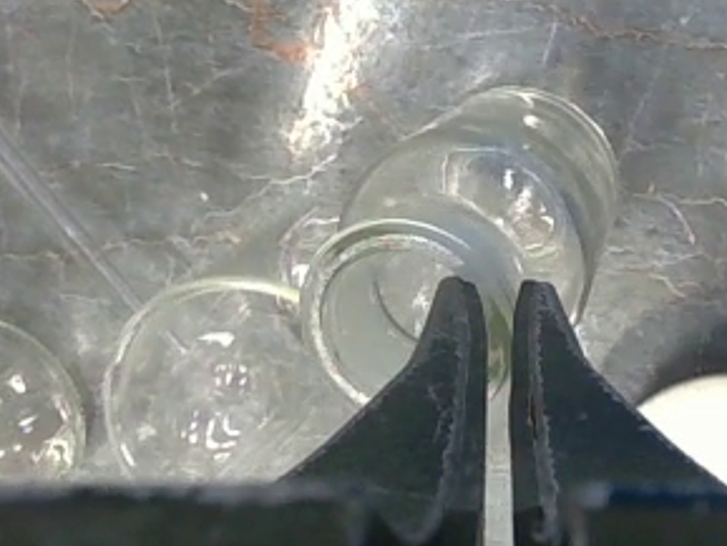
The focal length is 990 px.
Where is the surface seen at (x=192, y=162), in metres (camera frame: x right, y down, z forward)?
(-0.042, -0.028, 0.253)

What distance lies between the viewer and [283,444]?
26.6 cm

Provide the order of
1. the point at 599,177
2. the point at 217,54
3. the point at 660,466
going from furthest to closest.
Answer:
the point at 217,54 → the point at 599,177 → the point at 660,466

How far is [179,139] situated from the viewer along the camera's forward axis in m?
0.252

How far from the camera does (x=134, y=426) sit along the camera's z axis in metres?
0.280

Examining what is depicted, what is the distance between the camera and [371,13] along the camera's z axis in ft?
0.743

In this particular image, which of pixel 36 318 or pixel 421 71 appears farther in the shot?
pixel 36 318

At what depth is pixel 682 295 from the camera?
22.9 centimetres

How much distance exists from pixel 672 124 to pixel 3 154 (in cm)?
17.0

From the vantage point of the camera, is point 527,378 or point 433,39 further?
point 433,39

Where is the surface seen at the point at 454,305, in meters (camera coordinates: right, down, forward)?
(0.012, 0.004, 0.130)

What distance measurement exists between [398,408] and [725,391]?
0.138m

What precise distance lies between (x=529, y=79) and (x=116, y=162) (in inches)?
4.23

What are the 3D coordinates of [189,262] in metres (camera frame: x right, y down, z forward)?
(-0.044, -0.003, 0.263)

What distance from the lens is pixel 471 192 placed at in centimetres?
16.9

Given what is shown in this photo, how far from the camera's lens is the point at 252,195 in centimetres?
25.1

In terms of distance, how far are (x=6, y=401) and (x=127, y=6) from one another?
4.64 inches

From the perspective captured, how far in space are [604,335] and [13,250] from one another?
0.514ft

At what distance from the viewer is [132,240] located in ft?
0.872

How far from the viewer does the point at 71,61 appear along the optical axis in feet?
0.829

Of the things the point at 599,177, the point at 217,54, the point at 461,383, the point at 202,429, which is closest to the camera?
the point at 461,383

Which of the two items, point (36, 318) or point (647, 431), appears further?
point (36, 318)

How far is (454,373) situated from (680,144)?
5.26 inches
